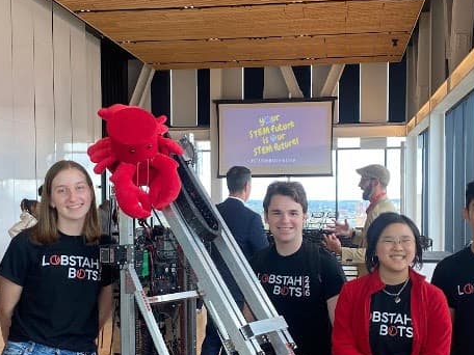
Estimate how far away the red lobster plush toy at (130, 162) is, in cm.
167.0
